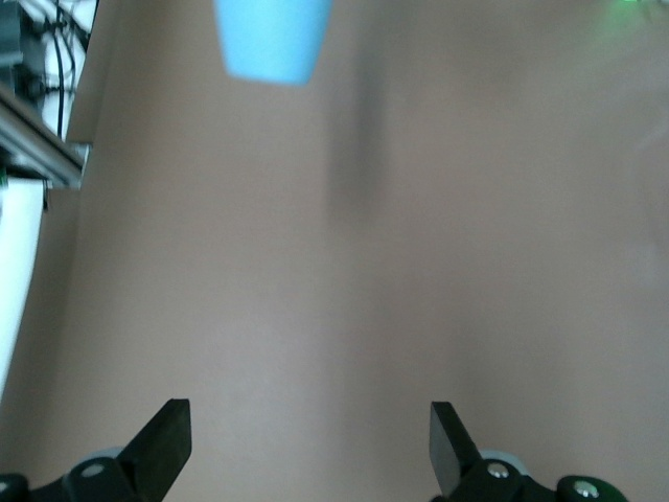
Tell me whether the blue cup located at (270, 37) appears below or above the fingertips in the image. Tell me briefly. The blue cup located at (270, 37) appears above the fingertips in the image.
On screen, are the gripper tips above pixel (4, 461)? Yes.
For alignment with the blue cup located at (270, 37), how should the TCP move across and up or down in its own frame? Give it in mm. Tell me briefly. It's 40 mm to the left and 210 mm up.
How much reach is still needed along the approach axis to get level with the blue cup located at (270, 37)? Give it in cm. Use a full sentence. Only counting the approach direction, the blue cup located at (270, 37) is forward of the fingertip plane by 15.0 cm.
